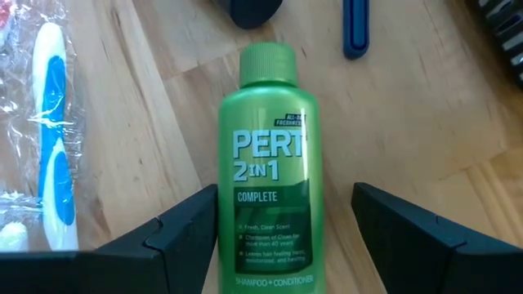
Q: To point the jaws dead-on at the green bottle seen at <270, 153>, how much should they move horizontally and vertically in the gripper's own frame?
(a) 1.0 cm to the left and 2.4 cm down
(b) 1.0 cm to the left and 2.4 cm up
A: (b)
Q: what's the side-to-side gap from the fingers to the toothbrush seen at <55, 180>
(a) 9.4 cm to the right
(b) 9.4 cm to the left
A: (b)
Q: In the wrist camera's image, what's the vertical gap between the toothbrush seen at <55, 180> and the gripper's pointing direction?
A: 0.7 cm up
